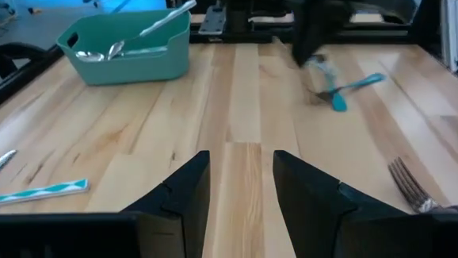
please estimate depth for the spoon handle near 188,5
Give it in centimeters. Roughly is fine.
45 cm
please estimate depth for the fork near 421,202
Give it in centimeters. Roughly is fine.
24 cm
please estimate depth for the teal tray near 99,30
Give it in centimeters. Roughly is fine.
47 cm
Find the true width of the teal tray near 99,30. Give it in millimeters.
189 mm
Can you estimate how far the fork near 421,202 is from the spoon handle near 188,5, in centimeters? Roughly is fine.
43 cm
